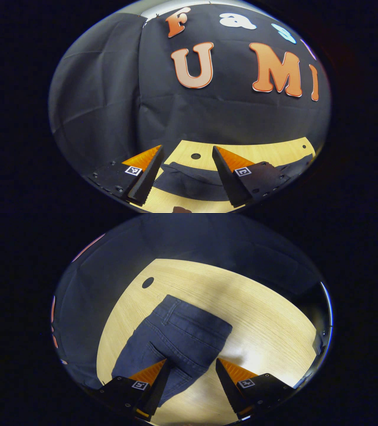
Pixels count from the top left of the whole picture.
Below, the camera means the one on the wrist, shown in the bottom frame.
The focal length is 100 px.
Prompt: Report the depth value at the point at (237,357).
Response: I'd estimate 0.150 metres.

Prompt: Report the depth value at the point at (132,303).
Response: I'd estimate 0.302 metres.

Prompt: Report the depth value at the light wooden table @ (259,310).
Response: I'd estimate 0.161 metres.

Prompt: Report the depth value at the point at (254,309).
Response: I'd estimate 0.166 metres.

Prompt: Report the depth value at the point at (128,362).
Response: I'd estimate 0.206 metres.

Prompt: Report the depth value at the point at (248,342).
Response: I'd estimate 0.152 metres.

